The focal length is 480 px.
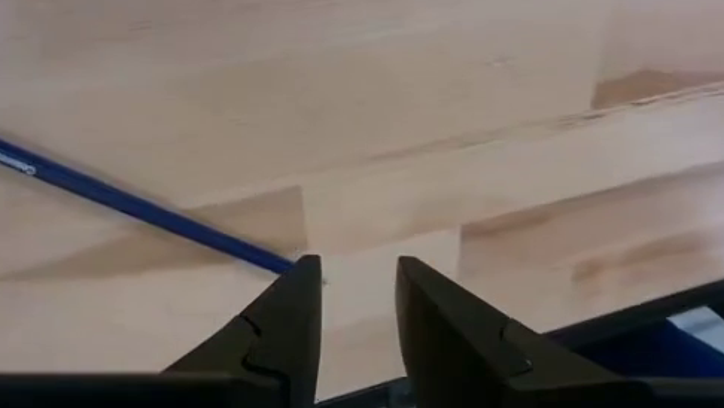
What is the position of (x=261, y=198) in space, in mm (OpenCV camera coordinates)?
(-38, -2, 180)

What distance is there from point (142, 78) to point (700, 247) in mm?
327

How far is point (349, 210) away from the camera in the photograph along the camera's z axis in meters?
0.198

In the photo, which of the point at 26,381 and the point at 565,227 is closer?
the point at 26,381

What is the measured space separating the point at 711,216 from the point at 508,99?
0.594ft

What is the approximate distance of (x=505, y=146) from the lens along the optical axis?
209 mm

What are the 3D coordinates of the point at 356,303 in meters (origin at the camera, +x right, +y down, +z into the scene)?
(-0.003, 0.046, 0.228)

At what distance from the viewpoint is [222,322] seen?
0.675ft

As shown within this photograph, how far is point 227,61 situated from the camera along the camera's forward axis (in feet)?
0.488

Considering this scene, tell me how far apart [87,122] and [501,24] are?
5.72 inches

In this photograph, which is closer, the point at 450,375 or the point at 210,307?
the point at 450,375

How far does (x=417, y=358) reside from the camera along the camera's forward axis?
8.9 centimetres

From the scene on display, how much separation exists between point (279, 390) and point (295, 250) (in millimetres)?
139

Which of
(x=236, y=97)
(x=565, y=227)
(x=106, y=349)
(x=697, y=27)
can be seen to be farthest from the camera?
(x=565, y=227)

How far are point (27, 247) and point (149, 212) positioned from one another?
43mm

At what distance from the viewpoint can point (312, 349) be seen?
9.0 centimetres

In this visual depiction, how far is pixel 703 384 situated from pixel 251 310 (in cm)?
5.8

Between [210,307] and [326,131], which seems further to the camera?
[210,307]

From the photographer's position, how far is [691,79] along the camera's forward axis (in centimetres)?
22.7

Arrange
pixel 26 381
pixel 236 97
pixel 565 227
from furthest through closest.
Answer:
pixel 565 227 > pixel 236 97 > pixel 26 381

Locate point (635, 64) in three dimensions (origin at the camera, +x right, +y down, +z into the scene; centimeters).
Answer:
(11.4, -5.9, 21.0)

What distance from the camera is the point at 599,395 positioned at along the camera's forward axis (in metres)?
0.041

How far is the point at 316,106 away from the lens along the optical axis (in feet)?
0.551
